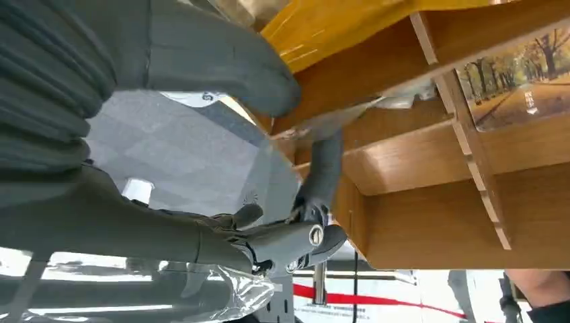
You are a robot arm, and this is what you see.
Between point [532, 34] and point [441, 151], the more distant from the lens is point [441, 151].
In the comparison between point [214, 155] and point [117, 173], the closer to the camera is point [214, 155].
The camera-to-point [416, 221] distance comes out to 0.22m.
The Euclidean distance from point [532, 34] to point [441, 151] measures 0.10m.
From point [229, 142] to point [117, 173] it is 1.30m.
